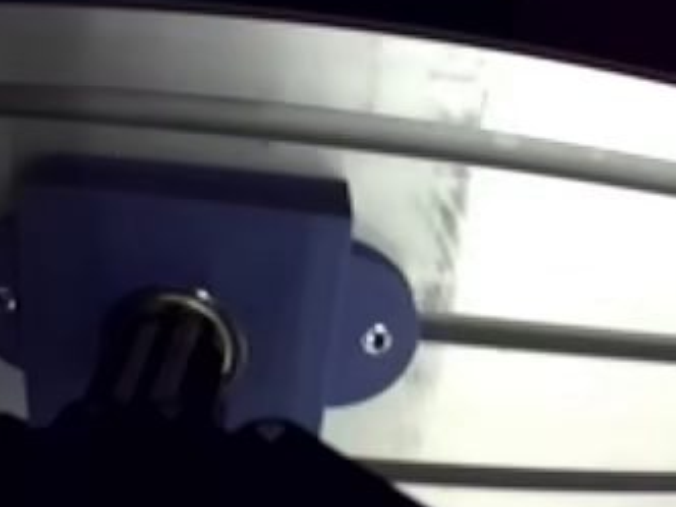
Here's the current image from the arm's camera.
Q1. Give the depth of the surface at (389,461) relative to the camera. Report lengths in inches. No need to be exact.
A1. 9 inches

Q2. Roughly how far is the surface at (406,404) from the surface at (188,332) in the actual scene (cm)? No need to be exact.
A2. 7 centimeters

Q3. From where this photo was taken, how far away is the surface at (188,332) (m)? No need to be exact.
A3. 0.17 meters

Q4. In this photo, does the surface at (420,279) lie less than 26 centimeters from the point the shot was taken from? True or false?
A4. True

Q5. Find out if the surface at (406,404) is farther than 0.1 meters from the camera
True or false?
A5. True

